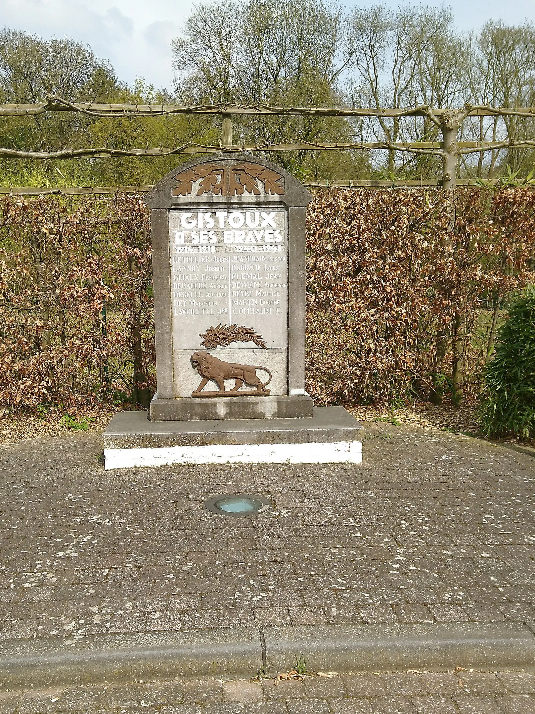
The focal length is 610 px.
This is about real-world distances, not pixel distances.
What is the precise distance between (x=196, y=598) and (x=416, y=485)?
248cm

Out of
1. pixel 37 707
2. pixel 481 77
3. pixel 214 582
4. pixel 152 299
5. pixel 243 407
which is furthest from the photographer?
pixel 481 77

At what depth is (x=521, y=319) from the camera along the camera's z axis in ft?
21.6

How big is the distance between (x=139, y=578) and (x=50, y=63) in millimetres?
32564

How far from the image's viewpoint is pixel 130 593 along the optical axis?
3450 millimetres

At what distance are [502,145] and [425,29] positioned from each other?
20.5 m

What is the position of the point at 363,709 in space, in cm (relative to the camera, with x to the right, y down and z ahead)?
(44, 159, 271)

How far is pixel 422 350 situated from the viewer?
7.94 metres

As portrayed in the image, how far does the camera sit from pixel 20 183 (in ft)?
63.5

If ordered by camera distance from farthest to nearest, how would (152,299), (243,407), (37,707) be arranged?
(152,299)
(243,407)
(37,707)

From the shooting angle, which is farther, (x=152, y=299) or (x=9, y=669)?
(x=152, y=299)

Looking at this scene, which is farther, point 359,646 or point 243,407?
point 243,407

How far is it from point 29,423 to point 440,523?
5.10 m

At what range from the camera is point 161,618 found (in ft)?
10.5

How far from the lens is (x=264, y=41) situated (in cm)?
2595

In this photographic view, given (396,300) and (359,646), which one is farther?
(396,300)

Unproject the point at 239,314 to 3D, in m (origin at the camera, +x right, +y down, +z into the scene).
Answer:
(-0.29, -0.43, 6.21)

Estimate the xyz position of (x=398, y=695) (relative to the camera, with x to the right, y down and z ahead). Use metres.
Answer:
(0.61, 1.59, 2.81)

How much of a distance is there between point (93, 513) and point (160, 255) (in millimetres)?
2667

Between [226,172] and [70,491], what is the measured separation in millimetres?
3378

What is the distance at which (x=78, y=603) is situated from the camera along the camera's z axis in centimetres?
334

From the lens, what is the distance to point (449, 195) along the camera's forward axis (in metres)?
7.72

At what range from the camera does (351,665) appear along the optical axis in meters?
2.97
